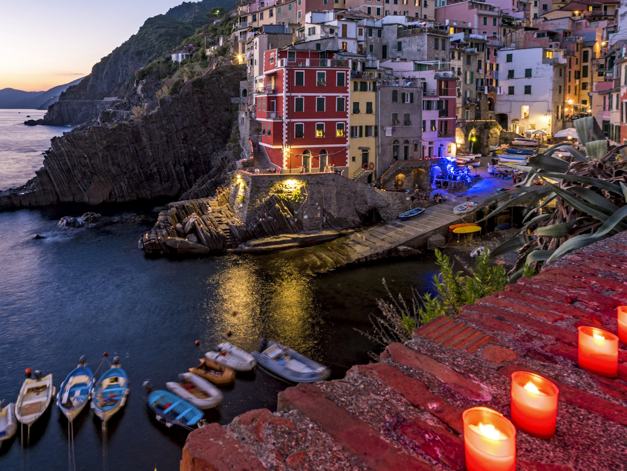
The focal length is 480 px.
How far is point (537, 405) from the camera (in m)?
2.045
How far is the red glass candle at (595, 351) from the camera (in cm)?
252.5
